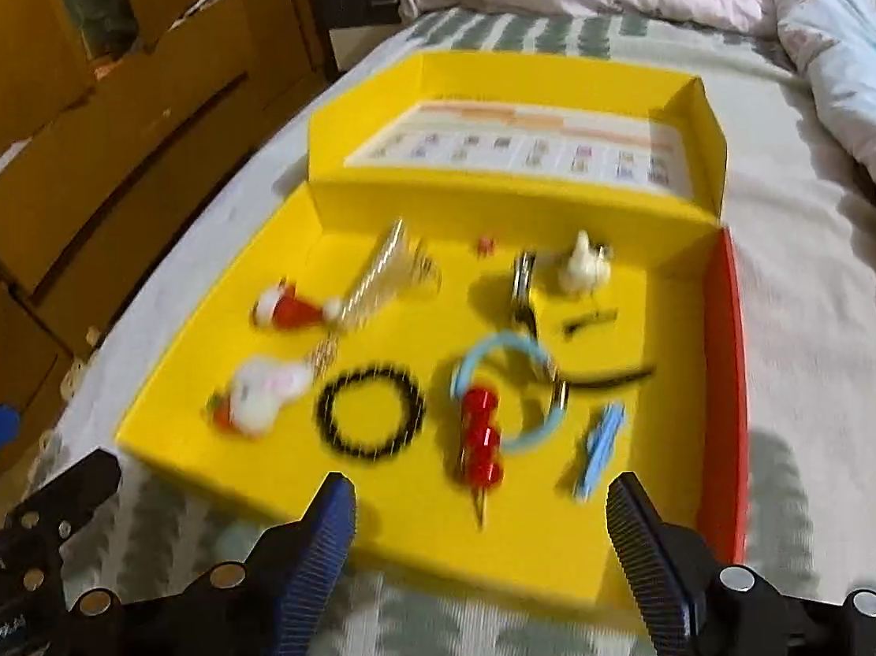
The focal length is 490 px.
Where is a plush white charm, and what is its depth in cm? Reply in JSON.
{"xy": [586, 271], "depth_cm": 30.8}
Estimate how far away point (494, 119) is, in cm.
44.2
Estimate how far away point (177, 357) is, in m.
0.276
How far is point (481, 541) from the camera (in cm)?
23.5
